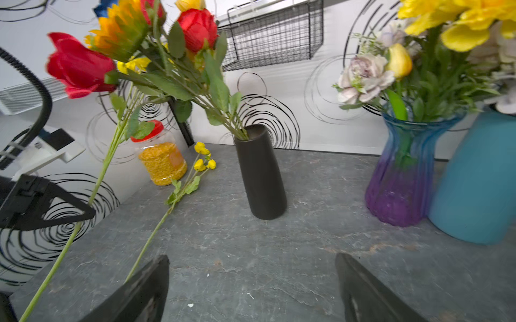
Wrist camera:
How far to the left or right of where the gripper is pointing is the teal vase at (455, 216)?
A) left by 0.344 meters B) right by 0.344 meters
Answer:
B
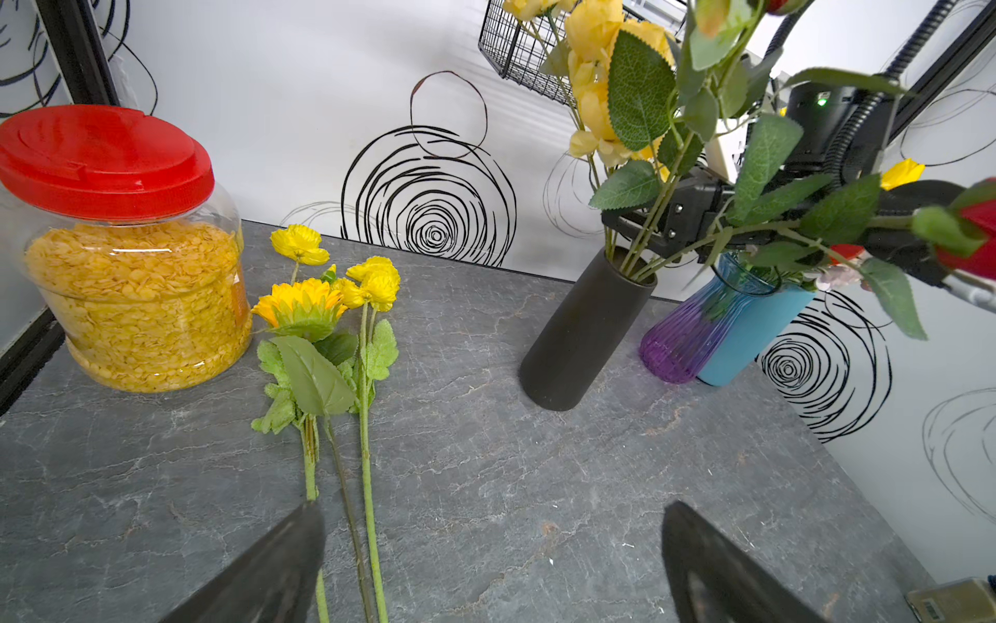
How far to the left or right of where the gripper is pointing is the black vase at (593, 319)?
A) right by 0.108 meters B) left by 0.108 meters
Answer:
A
